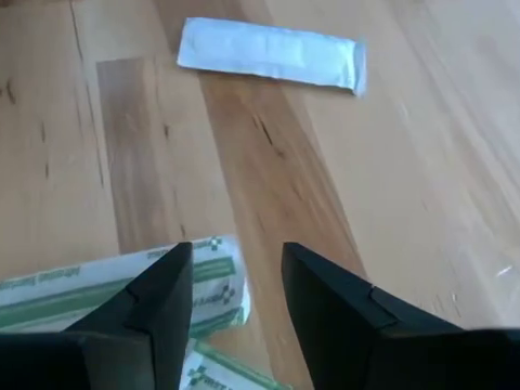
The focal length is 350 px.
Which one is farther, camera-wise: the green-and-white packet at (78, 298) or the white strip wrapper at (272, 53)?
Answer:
The white strip wrapper.
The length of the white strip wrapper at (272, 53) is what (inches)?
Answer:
3.6 inches.
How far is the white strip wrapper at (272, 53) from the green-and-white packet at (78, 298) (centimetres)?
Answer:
13.5 centimetres.
